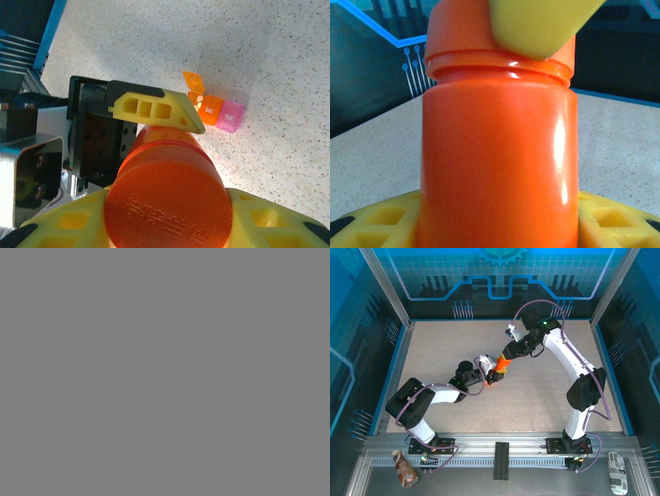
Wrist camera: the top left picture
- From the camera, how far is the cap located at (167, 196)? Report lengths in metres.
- Estimated at 0.074 m.
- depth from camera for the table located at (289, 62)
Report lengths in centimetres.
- I'd estimate 25.4 cm.
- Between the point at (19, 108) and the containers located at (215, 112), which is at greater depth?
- It's the containers located at (215, 112).
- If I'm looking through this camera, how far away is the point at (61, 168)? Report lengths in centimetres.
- Looks like 13.0 cm.
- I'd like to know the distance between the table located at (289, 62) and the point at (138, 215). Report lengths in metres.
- It's about 0.270 m.
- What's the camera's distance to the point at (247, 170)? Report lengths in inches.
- Somewhere near 11.2 in.
